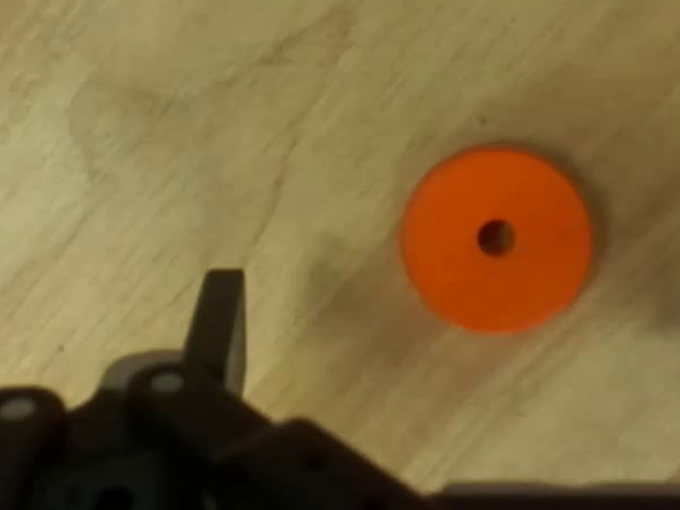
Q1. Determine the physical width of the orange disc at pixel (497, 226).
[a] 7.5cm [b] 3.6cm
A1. b

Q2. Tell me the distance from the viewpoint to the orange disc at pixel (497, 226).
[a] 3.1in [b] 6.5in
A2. b

